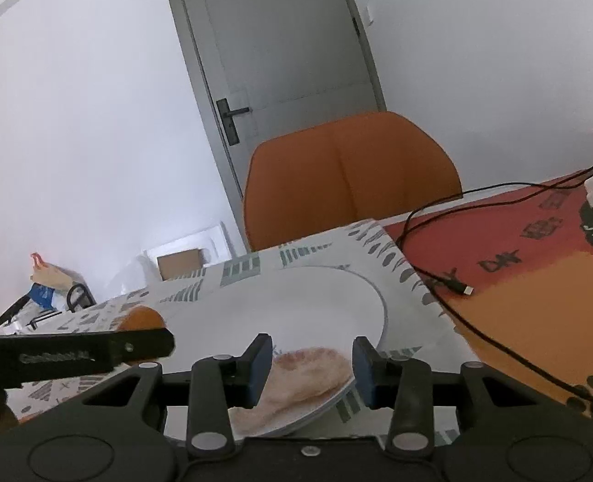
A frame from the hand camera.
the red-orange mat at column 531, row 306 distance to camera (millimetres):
230
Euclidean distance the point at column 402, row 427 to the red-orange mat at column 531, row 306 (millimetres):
243
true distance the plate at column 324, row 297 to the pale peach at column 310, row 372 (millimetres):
87
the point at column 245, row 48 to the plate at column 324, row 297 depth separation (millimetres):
1178
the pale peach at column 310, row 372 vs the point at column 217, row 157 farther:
point at column 217, row 157
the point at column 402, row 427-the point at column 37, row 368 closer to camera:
point at column 402, row 427
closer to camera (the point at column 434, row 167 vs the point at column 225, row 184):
point at column 434, row 167
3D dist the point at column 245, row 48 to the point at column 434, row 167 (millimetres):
1230
